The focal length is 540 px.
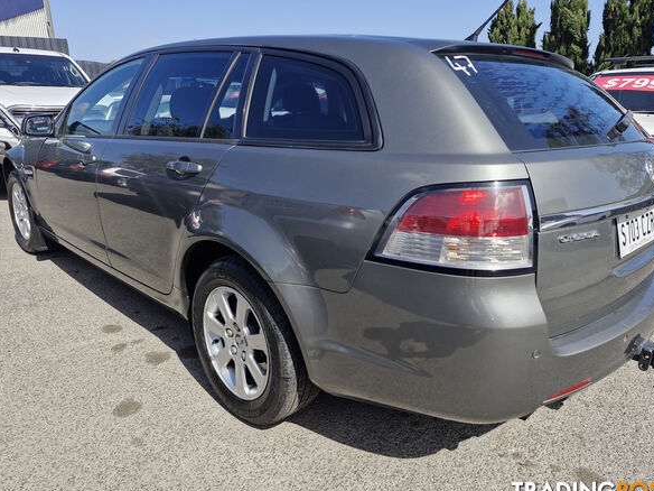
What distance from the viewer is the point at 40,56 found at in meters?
8.38

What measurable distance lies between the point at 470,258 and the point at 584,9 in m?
17.8

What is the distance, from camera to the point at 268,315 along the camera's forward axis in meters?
2.10

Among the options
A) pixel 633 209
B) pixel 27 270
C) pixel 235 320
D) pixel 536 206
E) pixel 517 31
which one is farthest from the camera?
pixel 517 31

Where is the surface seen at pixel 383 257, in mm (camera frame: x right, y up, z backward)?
(179, -37, -1705)

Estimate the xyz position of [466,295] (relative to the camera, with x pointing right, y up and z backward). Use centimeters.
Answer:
(42, -15, -160)

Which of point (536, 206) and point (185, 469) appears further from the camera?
point (185, 469)

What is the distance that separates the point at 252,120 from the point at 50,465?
1600mm

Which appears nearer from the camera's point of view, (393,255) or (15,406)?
(393,255)

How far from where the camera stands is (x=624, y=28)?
15205 mm

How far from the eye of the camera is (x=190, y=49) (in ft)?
9.30

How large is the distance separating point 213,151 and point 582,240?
4.96 feet

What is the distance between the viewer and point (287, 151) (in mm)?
2064

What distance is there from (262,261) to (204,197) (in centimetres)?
48

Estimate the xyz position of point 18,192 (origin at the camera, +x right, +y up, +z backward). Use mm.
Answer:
(-2652, 457, -4697)

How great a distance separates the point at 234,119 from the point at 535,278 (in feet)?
4.66

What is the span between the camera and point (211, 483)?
2.03 meters

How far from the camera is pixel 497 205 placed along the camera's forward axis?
1.60 metres

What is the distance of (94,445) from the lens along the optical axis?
2242mm

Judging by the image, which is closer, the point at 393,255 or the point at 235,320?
the point at 393,255

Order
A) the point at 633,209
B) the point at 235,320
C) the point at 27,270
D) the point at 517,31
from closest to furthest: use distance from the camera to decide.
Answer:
1. the point at 633,209
2. the point at 235,320
3. the point at 27,270
4. the point at 517,31

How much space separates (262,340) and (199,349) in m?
0.53

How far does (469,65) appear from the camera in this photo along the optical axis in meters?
1.94
